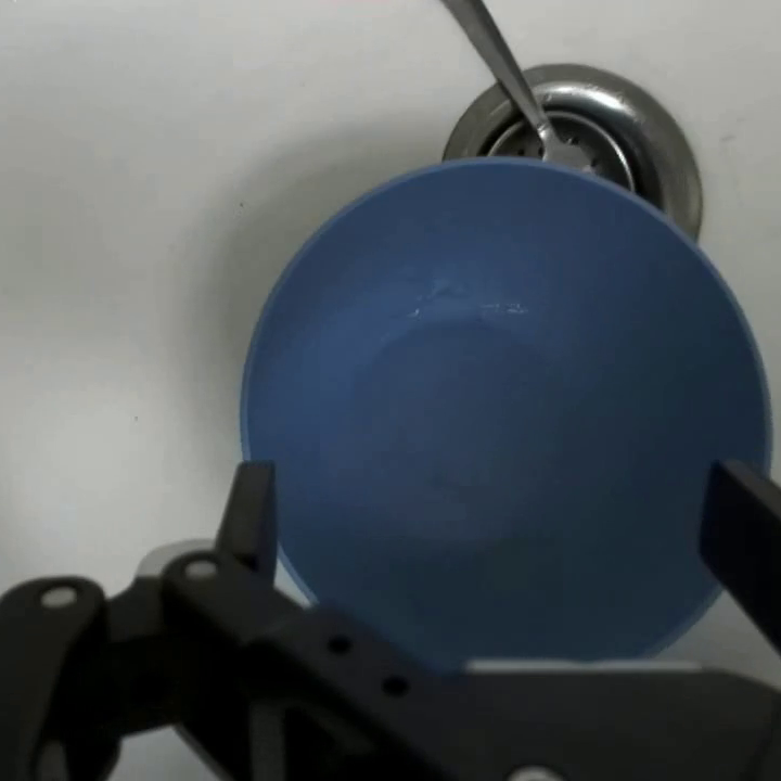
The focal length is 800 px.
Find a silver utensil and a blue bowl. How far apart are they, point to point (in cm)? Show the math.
Silver utensil: pixel (479, 36), depth ≈ 32.9 cm
Blue bowl: pixel (503, 388), depth ≈ 31.5 cm
Gap in the image plane ≈ 14.6 cm
Depth gap = 32.9 − 31.5 = 1.4 cm
Total distance = √(gap in the image plane² + depth gap²) = √(14.6² + 1.4²) = 14.7 cm
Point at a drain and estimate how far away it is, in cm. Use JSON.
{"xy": [610, 117], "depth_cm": 33.7}
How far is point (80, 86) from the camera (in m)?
0.307
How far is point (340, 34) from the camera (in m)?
0.322
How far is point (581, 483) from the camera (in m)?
0.308
